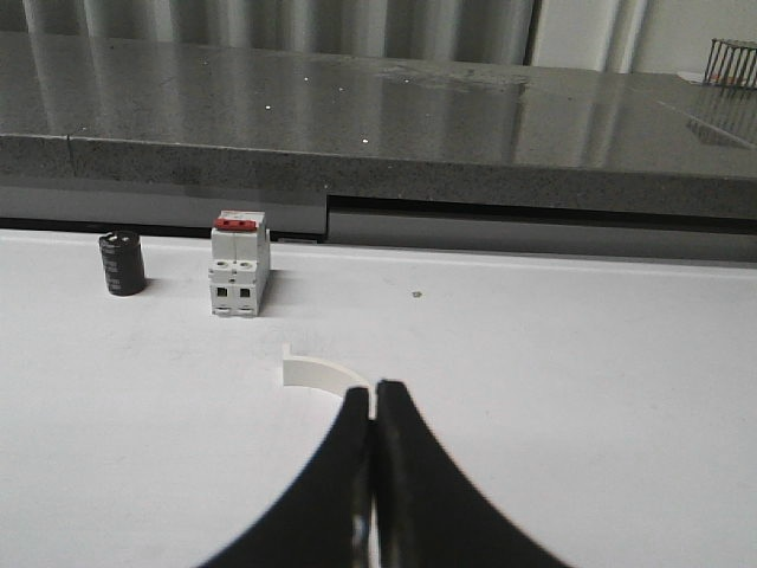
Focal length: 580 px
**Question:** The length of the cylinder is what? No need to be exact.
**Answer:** around 53 mm

